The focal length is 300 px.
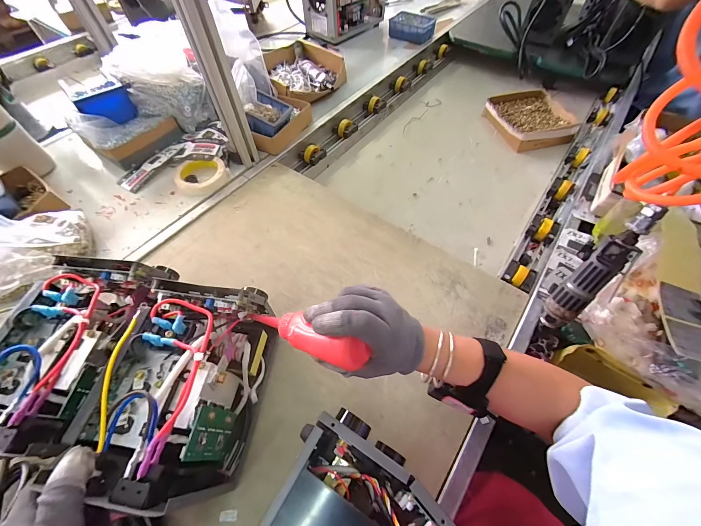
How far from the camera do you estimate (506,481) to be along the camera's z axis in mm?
437

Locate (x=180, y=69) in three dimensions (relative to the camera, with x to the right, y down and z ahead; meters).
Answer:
(-0.368, -0.419, 0.641)

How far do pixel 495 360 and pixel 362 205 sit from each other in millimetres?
484

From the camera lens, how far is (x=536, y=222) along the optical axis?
0.611 metres

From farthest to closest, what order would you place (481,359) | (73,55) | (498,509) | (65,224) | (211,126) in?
(73,55)
(211,126)
(65,224)
(498,509)
(481,359)

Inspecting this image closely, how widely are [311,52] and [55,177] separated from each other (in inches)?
29.65

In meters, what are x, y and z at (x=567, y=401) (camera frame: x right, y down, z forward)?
(0.219, 0.140, 0.299)

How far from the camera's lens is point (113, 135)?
0.656m

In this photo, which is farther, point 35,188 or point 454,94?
point 454,94

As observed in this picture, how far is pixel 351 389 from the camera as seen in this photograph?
413 mm

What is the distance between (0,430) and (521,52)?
1.334 m

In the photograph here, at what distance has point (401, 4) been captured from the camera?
127.1 cm

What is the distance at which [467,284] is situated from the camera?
0.507 m

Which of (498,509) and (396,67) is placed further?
(396,67)

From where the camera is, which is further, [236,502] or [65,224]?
[65,224]

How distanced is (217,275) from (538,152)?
86.4 centimetres

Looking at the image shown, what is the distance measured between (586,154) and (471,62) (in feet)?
1.889

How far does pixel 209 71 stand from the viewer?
1.683 ft

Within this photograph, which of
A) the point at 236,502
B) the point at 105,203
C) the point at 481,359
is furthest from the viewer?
the point at 105,203

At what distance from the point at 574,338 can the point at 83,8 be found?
1171mm

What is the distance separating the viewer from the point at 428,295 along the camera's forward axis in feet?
1.619

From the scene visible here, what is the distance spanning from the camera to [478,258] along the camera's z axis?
631 mm

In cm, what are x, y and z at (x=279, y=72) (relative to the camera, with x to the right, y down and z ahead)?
(-21.2, -56.6, 87.7)
